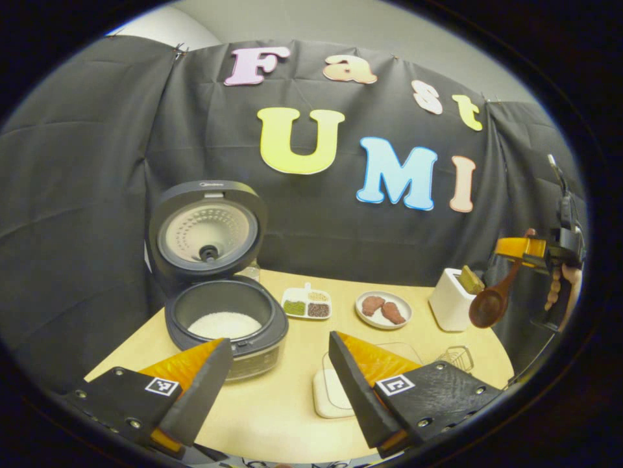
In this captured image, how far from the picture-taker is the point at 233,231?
425 mm

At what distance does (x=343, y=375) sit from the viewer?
0.313 ft

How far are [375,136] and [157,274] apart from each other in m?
1.297

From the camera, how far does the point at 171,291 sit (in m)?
0.380

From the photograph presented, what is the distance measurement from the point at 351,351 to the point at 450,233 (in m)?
1.071

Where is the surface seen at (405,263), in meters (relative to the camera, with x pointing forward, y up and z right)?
(0.951, -0.161, 0.476)

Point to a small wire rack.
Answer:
[455, 356]

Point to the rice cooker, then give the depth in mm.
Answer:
[225, 318], 437 mm

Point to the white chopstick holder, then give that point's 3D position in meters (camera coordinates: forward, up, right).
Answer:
(450, 300), at (0.569, -0.252, 0.500)

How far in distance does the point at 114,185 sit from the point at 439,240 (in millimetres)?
1531

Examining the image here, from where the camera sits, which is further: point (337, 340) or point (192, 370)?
point (337, 340)

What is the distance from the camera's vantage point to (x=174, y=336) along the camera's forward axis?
0.852 ft

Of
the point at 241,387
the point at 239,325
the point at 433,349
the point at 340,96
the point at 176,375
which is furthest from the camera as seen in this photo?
the point at 340,96

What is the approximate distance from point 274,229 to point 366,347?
2.618 ft

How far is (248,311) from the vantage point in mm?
464

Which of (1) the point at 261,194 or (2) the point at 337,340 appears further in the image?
(1) the point at 261,194

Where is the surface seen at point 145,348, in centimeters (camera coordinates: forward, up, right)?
(31.0, -32.8, -39.8)

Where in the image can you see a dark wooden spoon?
[490, 302]

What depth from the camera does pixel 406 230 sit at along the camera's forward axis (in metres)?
0.897

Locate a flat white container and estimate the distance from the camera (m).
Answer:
[328, 393], 0.246 m

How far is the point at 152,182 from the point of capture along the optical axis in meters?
0.738

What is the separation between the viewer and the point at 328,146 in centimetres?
76.8
